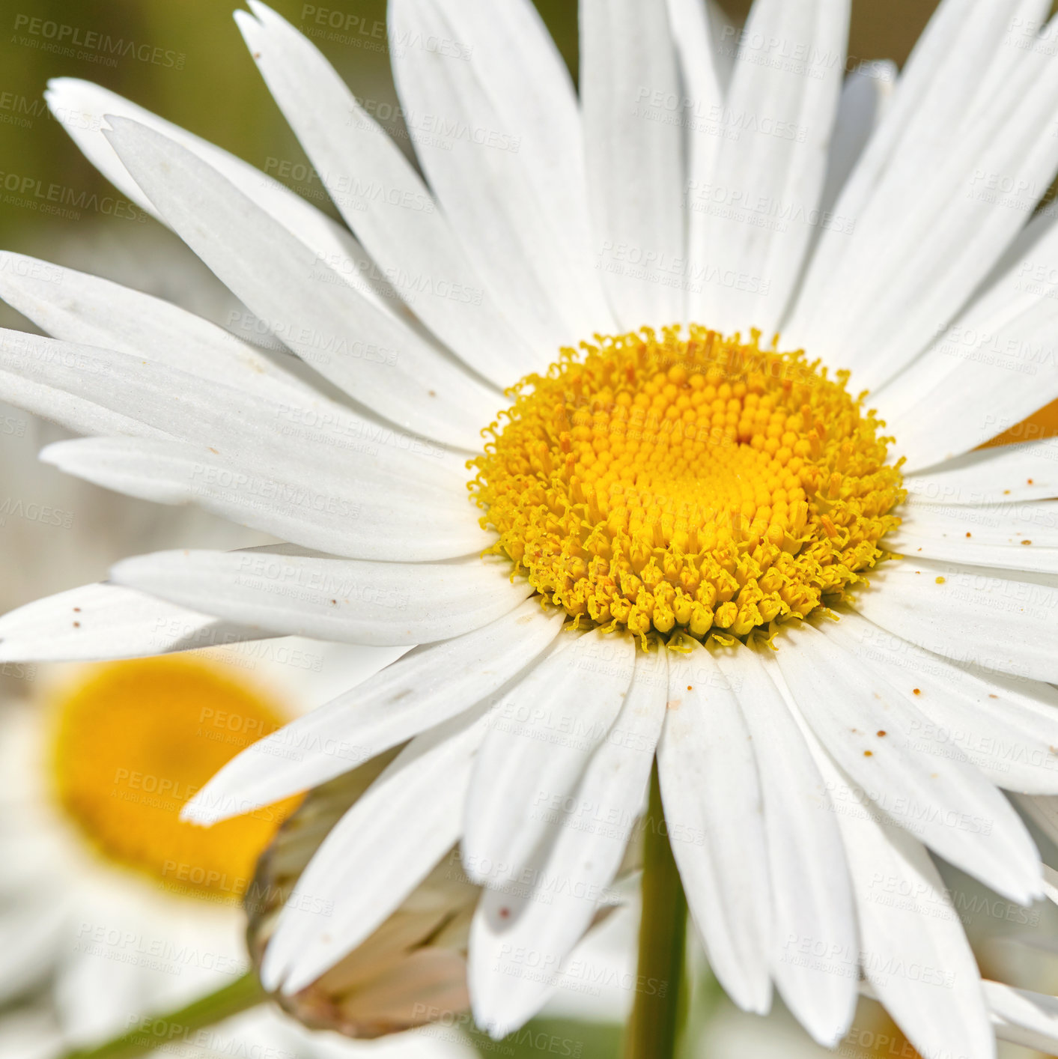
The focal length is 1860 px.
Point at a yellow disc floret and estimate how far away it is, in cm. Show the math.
Location: (686, 484)
Edge pixels: (477, 475), (902, 493)
Span in pixels = √((902 − 477)² + (493 − 475)²) = 425 px
Actual span ≈ 2.4 cm
Depth = focal length × actual span / span in pixels = 1860 × 2.4 / 425 = 10.5 cm
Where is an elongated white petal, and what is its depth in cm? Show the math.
Location: (278, 498)
Edge pixels: (43, 450), (488, 545)
Span in pixels = √((488 − 43)² + (545 − 450)²) = 455 px
Actual span ≈ 2.3 cm
Depth = focal length × actual span / span in pixels = 1860 × 2.3 / 455 = 9.4 cm
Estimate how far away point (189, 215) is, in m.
0.099
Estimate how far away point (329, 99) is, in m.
0.107
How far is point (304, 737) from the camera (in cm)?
8.3
